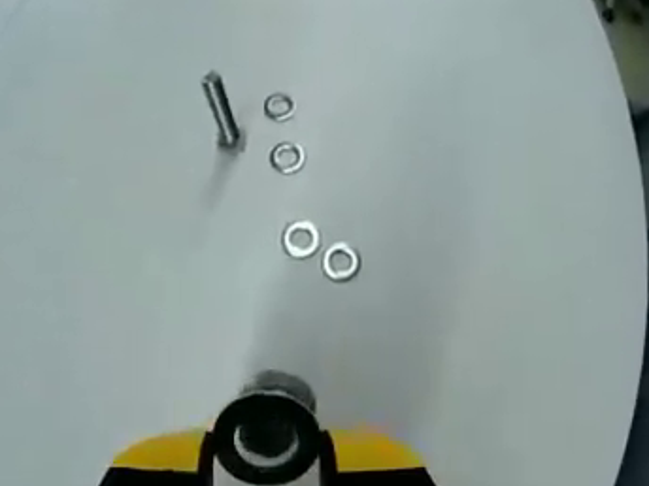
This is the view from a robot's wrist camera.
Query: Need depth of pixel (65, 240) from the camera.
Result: about 7.8 in
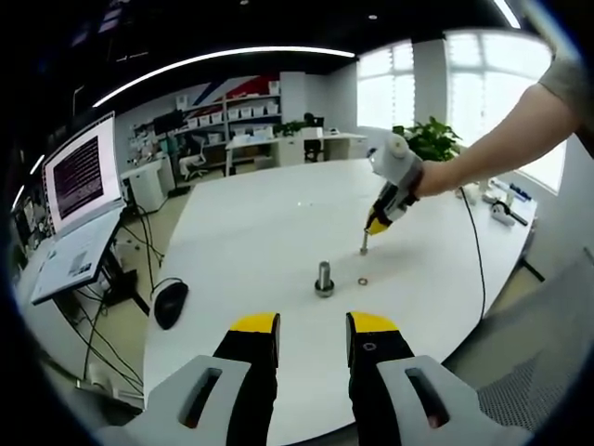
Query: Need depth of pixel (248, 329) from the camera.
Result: about 3.4 in
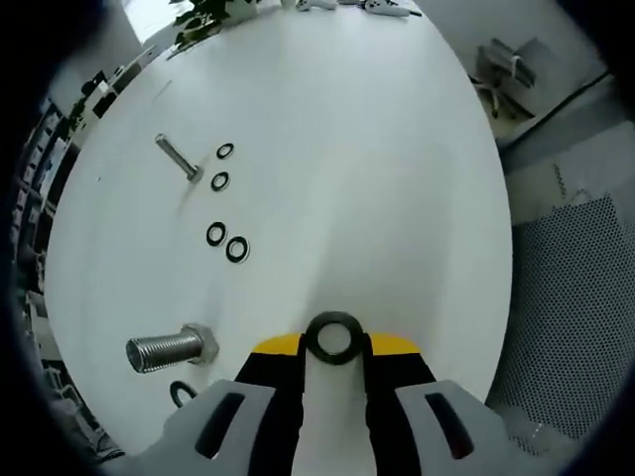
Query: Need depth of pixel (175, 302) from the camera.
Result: about 5.1 in
